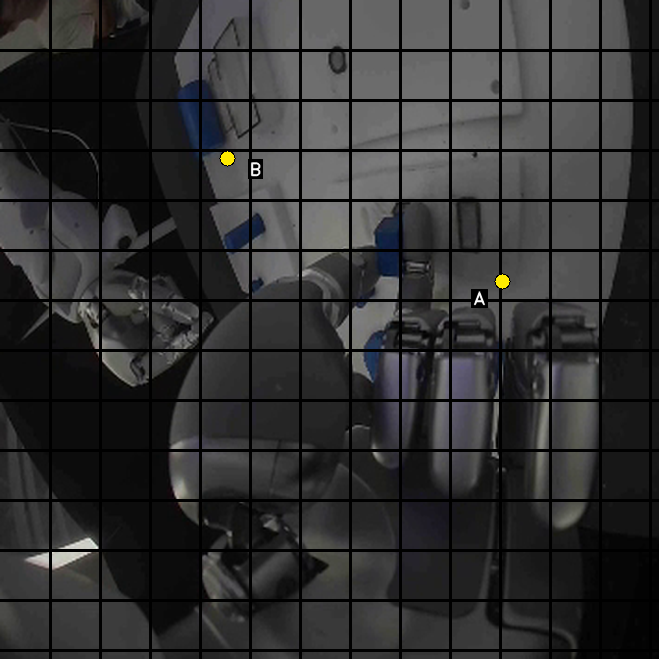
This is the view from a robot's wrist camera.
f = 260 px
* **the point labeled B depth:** 23.9 cm
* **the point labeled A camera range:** 10.9 cm
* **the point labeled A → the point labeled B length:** 27.2 cm
